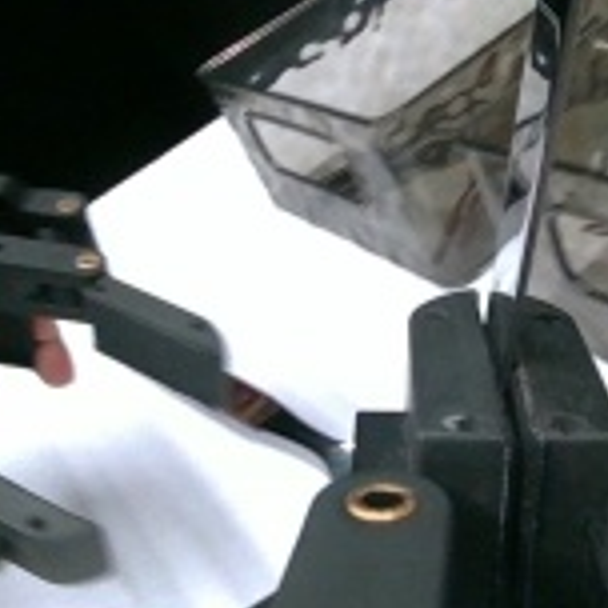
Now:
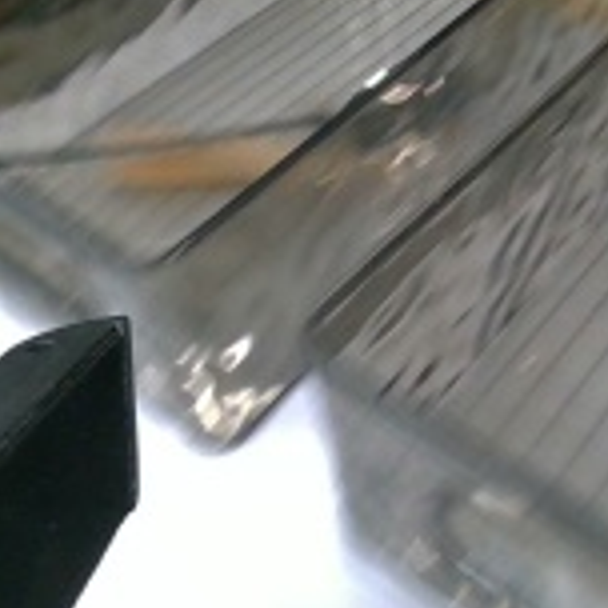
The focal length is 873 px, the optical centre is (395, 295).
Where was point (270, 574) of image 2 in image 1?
out of view
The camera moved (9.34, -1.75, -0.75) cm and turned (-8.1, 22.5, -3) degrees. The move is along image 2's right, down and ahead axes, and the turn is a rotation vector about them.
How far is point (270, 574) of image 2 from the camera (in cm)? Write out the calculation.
Match in image 1: out of view, so can't triangulate
Estimated depth ≈ 21.5 cm
